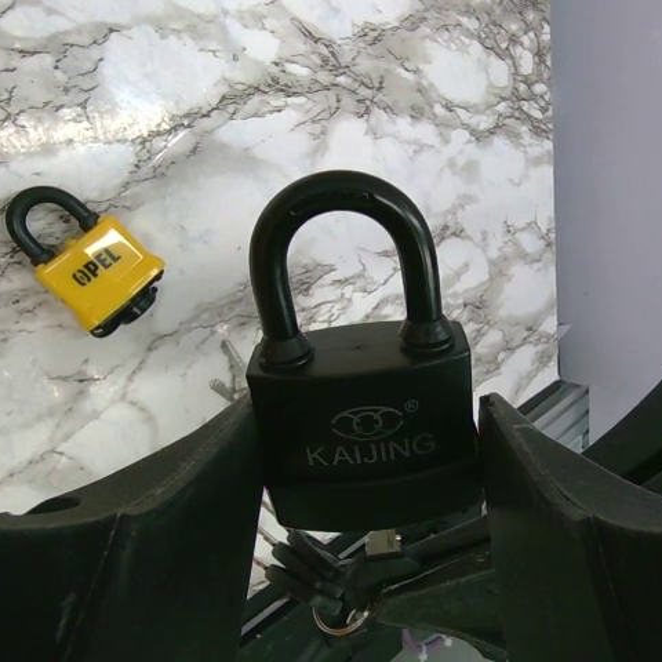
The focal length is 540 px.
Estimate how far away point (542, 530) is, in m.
0.078
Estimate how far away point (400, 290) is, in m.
0.430
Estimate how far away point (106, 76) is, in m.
0.262
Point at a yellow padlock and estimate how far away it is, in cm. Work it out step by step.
Location: (102, 275)
Endpoints: (47, 287), (115, 219)
Span in the image = sqrt((115 - 47)^2 + (287 - 219)^2) = 96 px
Actual span ≈ 4.3 cm
Depth = focal length * actual span / span in the image = 540 * 4.3 / 96 = 24.2 cm
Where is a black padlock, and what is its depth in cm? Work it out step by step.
Location: (363, 406)
Endpoints: (251, 358), (467, 341)
Span in the image = sqrt((467 - 251)^2 + (358 - 341)^2) = 217 px
Actual span ≈ 5.0 cm
Depth = focal length * actual span / span in the image = 540 * 5.0 / 217 = 12.4 cm
